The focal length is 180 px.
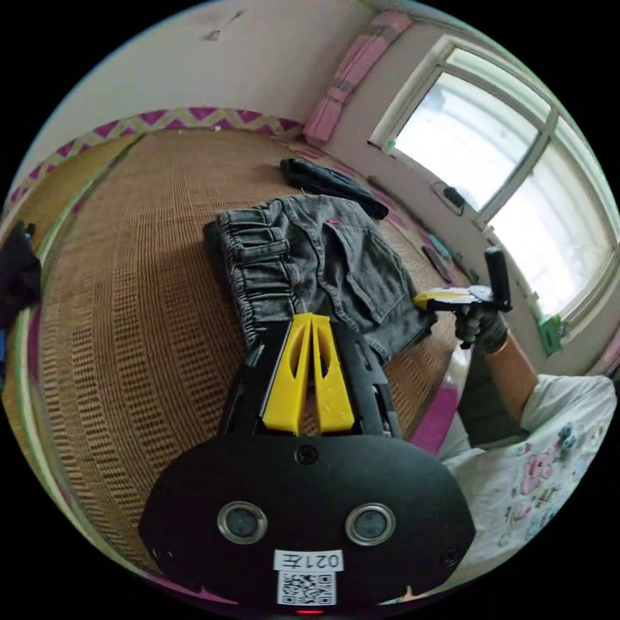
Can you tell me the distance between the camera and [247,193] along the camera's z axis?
1.263 ft

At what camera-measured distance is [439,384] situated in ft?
1.035

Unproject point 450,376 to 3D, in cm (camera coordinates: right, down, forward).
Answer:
(31.9, 14.5, 34.2)

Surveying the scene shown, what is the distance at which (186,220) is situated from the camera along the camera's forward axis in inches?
10.24

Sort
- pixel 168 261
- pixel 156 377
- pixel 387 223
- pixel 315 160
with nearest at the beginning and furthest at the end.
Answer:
1. pixel 156 377
2. pixel 168 261
3. pixel 387 223
4. pixel 315 160

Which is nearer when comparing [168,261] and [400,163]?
[168,261]

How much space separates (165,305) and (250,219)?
157 mm

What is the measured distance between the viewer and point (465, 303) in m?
0.276

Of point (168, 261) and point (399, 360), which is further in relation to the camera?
point (399, 360)

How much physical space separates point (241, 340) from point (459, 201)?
1624mm

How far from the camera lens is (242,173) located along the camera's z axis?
452 millimetres

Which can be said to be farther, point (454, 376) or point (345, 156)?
point (345, 156)

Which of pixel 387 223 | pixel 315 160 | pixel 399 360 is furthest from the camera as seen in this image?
pixel 315 160

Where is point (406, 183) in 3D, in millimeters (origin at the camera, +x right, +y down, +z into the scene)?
(748, -1064, 1136)

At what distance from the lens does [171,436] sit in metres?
0.118

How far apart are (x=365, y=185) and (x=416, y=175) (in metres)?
0.477

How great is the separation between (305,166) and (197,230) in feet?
1.560

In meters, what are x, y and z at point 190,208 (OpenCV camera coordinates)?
(-0.249, -0.212, 0.280)

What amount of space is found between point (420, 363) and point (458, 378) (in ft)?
0.527

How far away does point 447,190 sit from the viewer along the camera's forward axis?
0.960m

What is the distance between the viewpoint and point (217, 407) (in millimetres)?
154

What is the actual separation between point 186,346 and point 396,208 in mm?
1320

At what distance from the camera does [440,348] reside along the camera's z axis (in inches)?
14.80
